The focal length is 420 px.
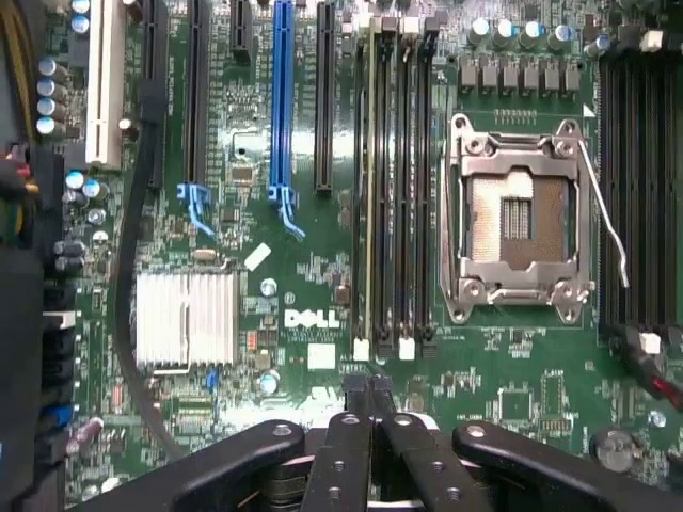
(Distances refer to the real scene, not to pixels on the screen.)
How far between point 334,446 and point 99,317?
0.16 m

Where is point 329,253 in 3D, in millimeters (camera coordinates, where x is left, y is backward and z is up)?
(5, -204, 4)

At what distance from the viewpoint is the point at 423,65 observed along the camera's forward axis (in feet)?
0.67

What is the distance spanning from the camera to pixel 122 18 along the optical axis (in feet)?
0.65

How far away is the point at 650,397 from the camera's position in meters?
0.21

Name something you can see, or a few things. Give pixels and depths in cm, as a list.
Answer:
- open socket (519, 219): 20.7 cm

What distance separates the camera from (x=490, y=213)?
20.5 centimetres

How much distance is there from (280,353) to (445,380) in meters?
0.08

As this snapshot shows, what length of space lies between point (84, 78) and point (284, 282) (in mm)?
137

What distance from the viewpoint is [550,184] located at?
8.14 inches

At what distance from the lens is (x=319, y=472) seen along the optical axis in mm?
82

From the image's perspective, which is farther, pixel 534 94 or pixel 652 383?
pixel 534 94

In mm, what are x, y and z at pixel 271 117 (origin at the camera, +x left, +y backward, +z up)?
(32, -197, 67)

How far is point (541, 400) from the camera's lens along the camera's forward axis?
0.681ft

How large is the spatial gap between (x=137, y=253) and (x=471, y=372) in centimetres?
17.2

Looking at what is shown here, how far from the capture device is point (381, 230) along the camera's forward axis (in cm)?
20.3
